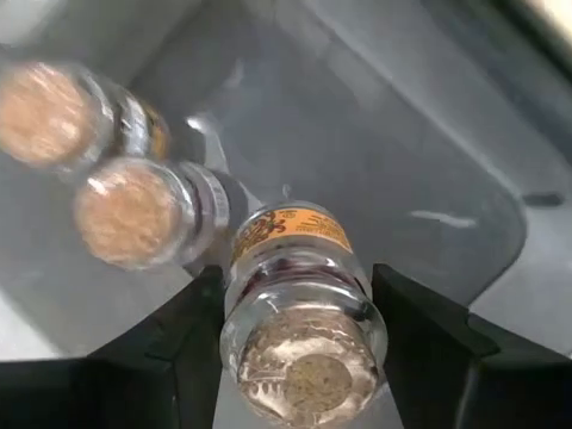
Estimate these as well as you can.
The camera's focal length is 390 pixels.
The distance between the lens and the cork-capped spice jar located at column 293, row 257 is 92 millimeters.
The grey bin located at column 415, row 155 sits 174 millimeters from the camera.
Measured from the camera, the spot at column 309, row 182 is 177 millimeters away.
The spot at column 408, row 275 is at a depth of 175 millimeters.
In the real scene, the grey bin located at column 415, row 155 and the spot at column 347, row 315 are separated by 114 millimeters, point to point.
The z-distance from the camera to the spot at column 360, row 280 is 96 millimeters.
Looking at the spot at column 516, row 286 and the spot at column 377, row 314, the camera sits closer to the spot at column 377, row 314.
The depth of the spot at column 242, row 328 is 80 millimeters.
